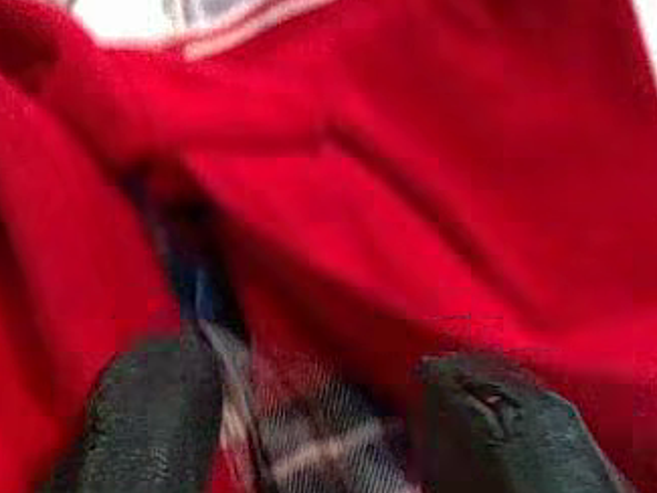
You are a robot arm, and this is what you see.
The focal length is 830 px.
**What is the depth value of the surface at 520,39?**
Around 221 mm

**How far from the camera would you say the surface at 435,378 is?**
Around 86 mm

**Which is at a greater distance from the camera, the surface at 312,267 or the surface at 641,199?**
The surface at 641,199

**Which is closest to the camera between the surface at 476,132 and the surface at 21,235?**
The surface at 21,235

**Kindly provide the distance between the surface at 221,265 and the surface at 476,132.**
Around 96 mm

